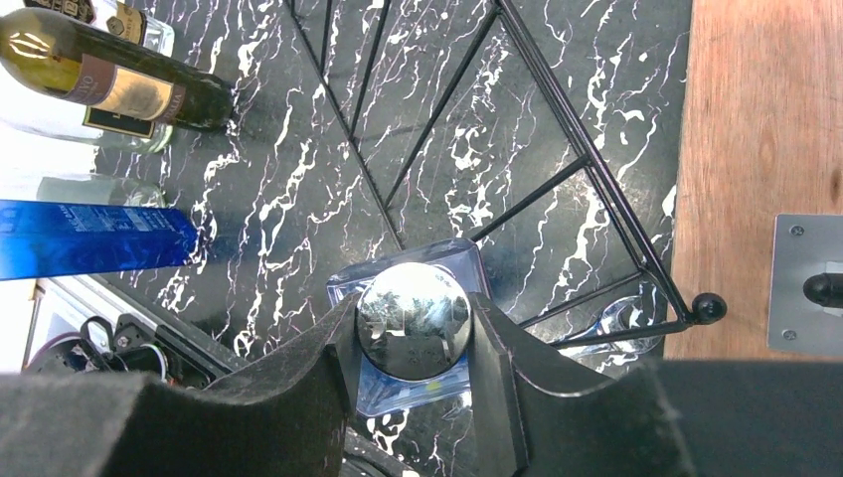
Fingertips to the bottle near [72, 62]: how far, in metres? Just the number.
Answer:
0.417
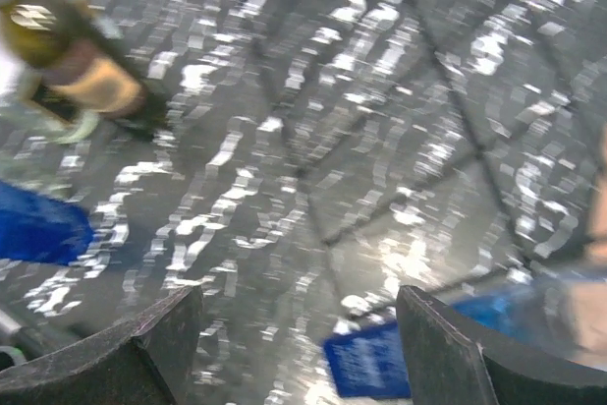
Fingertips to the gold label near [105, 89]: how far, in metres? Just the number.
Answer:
0.373
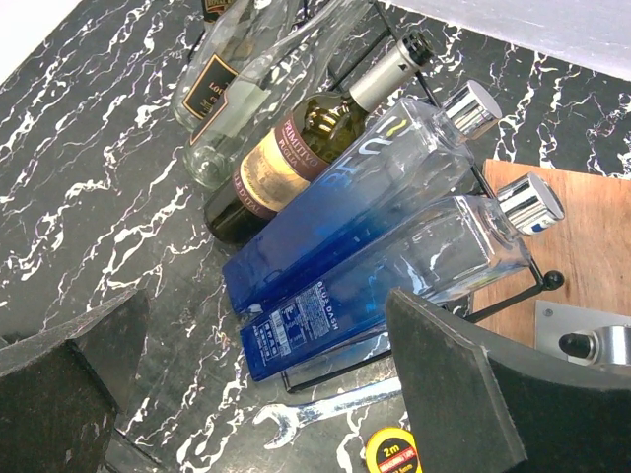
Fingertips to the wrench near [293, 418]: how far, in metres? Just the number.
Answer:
0.348
